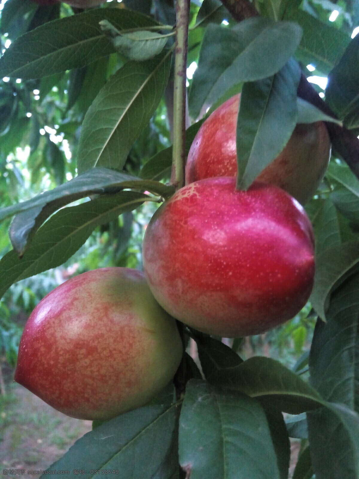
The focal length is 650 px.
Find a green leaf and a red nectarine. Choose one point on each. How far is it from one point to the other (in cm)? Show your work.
Green leaf: at (69, 195), depth ≈ 25.8 cm
Red nectarine: at (229, 257), depth ≈ 26.5 cm
Difference in the image plane ≈ 6.9 cm
Depth difference = 26.5 - 25.8 = 0.7 cm
Total distance = √(difference in the image plane² + depth difference²) = √(6.9² + 0.7²) = 6.9 cm
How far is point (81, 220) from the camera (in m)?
0.323
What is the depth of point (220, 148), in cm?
31.8
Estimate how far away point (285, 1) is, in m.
0.340
